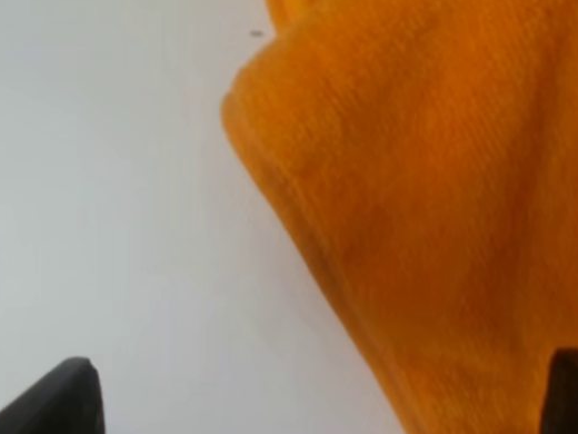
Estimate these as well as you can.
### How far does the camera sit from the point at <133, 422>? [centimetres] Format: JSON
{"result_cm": 19.4}

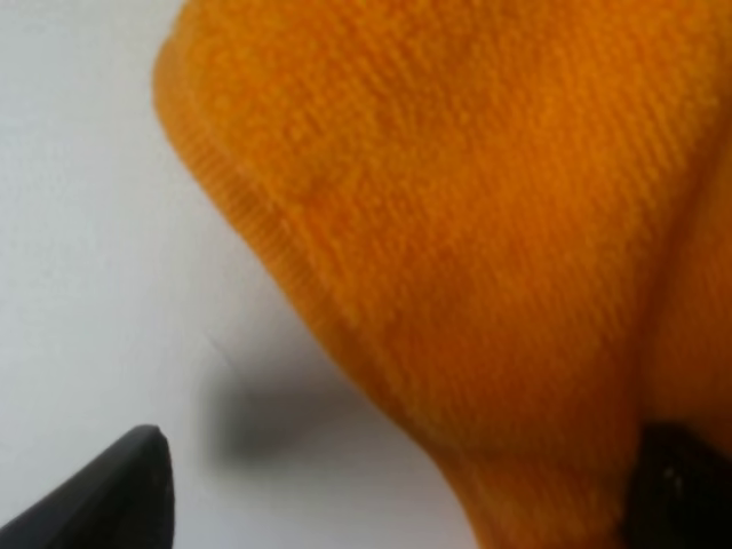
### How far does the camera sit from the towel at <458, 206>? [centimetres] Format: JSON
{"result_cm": 10.7}

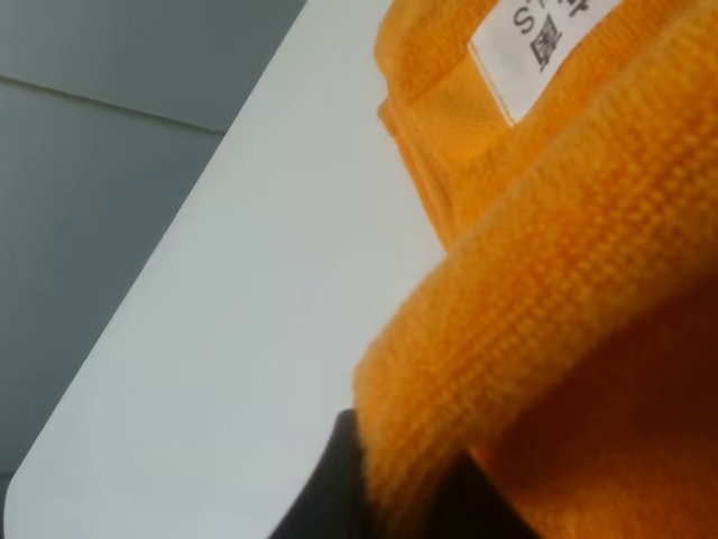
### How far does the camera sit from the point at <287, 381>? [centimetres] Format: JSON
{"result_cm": 23.5}

